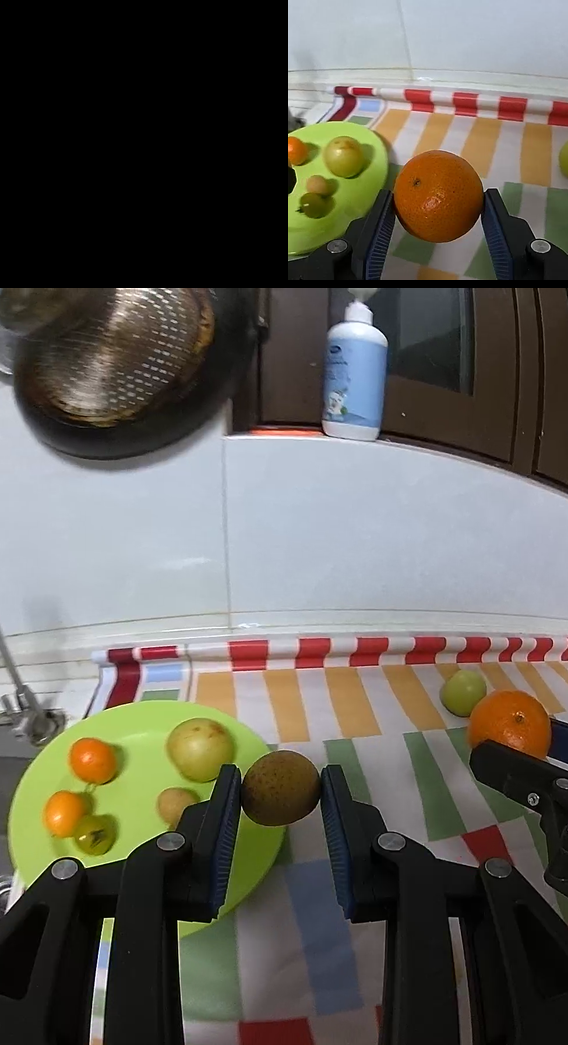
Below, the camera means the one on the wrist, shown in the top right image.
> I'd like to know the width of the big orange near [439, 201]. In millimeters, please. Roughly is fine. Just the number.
38
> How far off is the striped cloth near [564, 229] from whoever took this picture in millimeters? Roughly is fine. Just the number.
222
